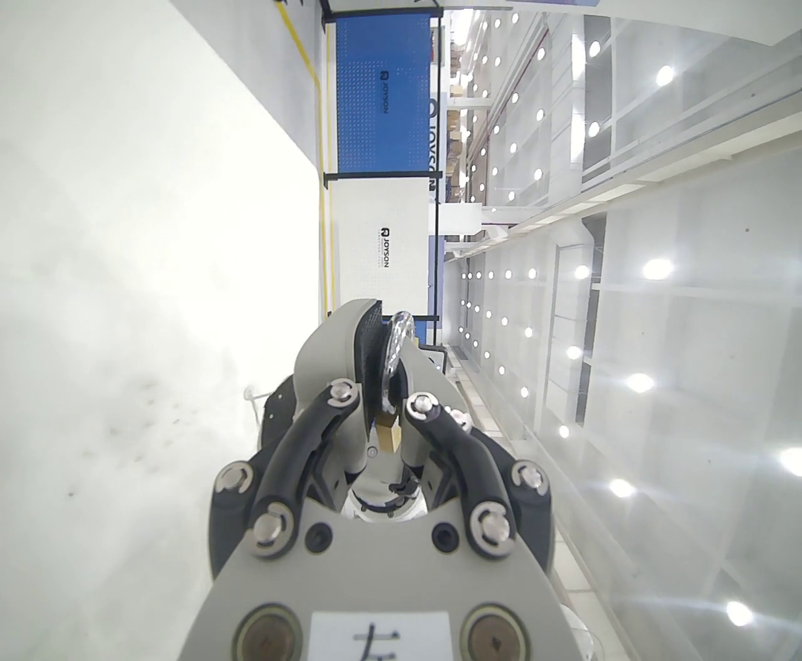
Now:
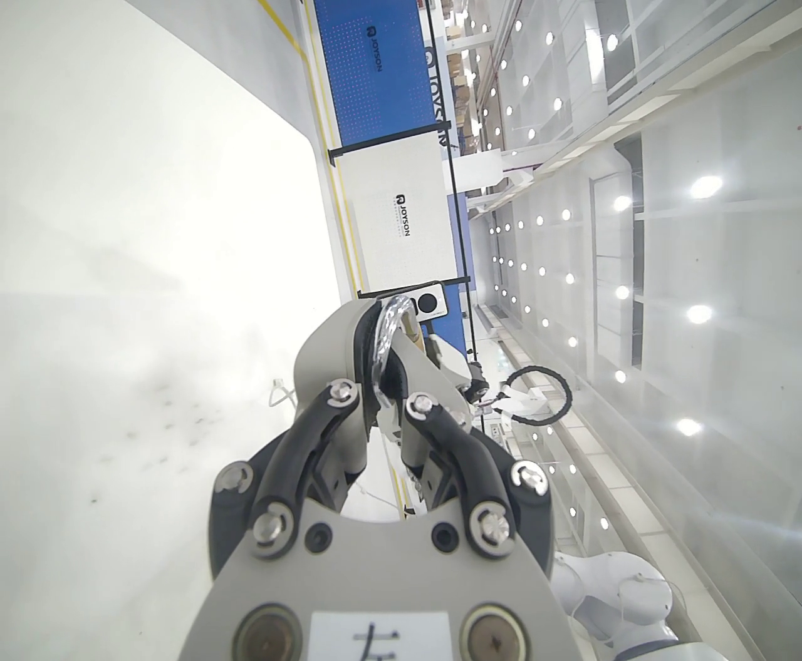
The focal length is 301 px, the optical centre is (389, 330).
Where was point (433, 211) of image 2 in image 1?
[414, 249]
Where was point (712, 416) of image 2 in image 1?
[643, 481]
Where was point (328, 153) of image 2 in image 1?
[324, 175]
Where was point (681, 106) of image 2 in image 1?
[645, 196]
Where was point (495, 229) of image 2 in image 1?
[467, 275]
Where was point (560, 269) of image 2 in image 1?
[521, 322]
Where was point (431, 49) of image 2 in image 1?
[435, 101]
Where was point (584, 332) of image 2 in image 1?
[535, 384]
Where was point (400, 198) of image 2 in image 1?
[384, 230]
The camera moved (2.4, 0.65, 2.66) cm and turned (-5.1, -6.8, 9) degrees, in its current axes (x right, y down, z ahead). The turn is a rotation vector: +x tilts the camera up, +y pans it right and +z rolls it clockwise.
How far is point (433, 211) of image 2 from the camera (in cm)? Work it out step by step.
Same point in image 1: (414, 249)
Lens distortion: small
With the camera's turn undone = (414, 249) rotated by (5.1, 6.8, -9) degrees = (436, 212)
Parallax in x = 436 - 433 = 3 px, too small to triangulate
Depth by eye ~ 259.1 cm
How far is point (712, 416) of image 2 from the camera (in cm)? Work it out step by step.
Same point in image 1: (643, 481)
Lens distortion: too large to triangulate
Depth by eye ~ 326.4 cm
